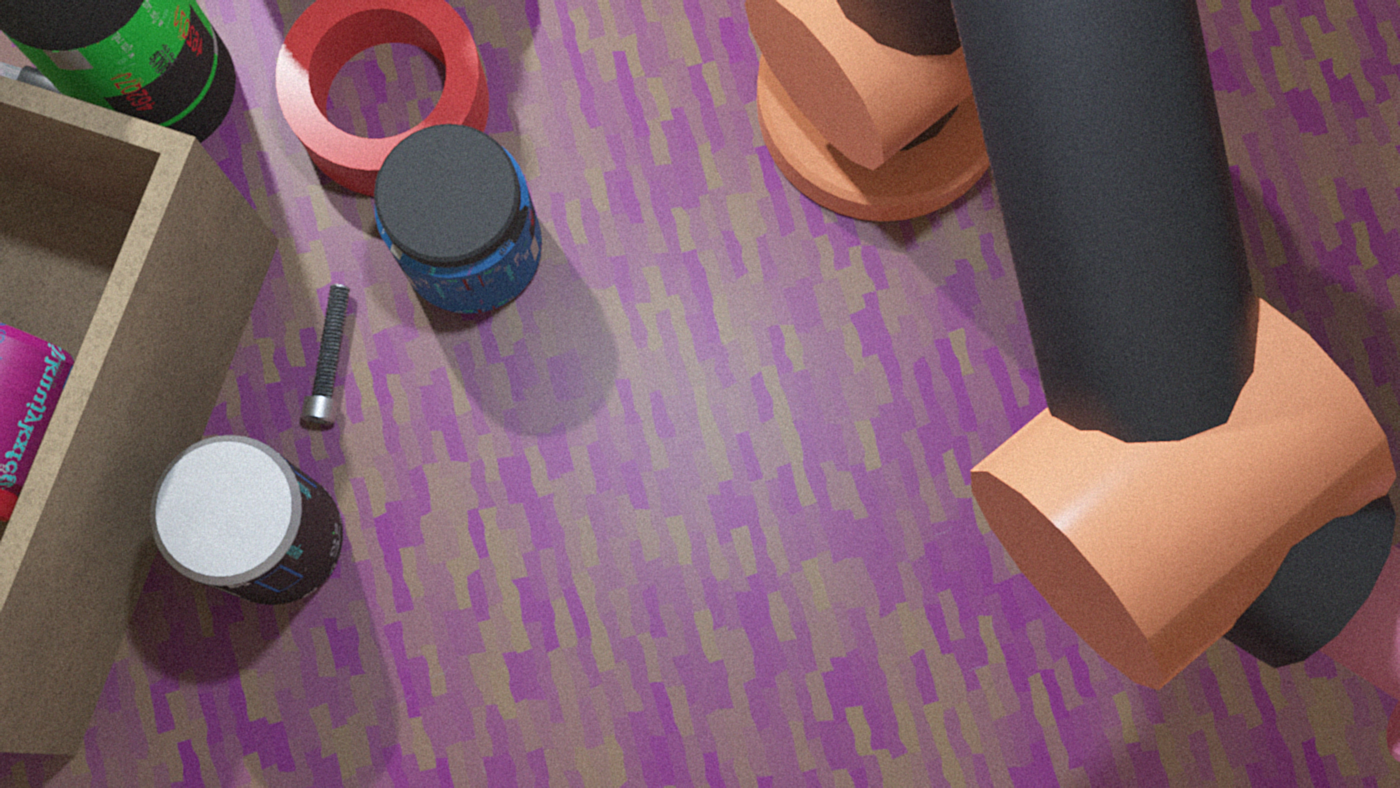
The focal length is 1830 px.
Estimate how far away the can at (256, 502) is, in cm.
87.8
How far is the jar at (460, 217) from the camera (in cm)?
93.3
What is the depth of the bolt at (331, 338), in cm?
102.7
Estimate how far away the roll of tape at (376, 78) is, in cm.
100.1
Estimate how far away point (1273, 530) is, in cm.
66.5
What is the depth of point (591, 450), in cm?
100.5
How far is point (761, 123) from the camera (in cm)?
102.8
